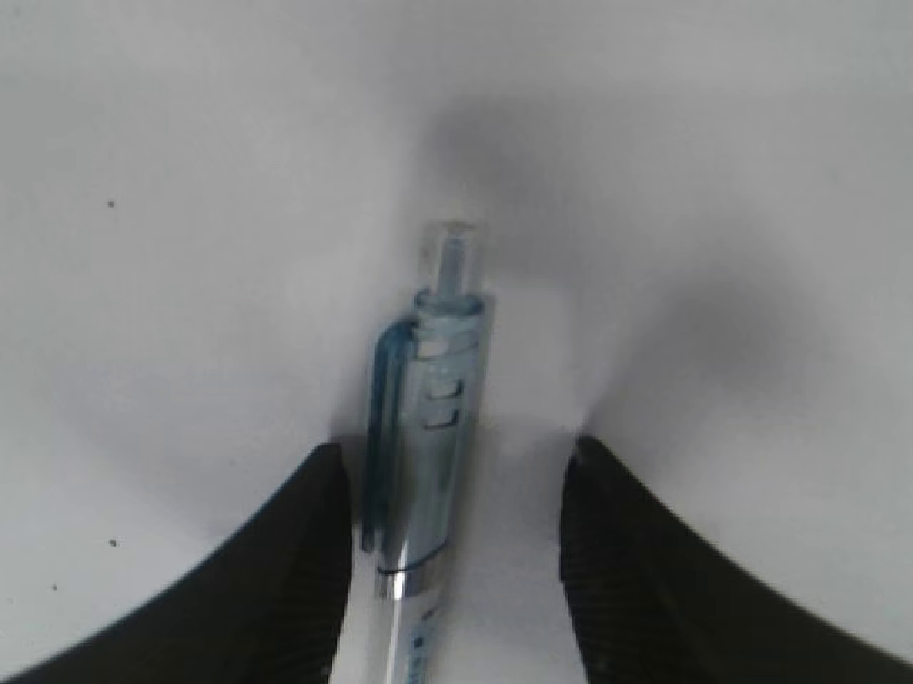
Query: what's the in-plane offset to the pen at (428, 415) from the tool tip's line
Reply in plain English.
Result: Adjust 0.4 cm to the left and 1.6 cm up.
